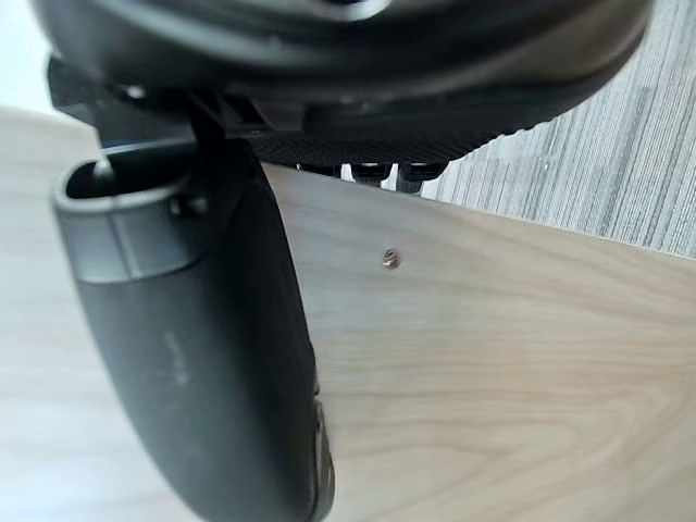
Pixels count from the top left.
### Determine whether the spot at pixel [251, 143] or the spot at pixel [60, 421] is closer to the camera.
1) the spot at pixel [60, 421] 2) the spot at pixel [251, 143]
2) the spot at pixel [251, 143]

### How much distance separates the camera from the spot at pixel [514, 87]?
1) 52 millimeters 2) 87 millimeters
1) 52 millimeters

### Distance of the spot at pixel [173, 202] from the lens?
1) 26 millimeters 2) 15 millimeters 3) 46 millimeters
3) 46 millimeters

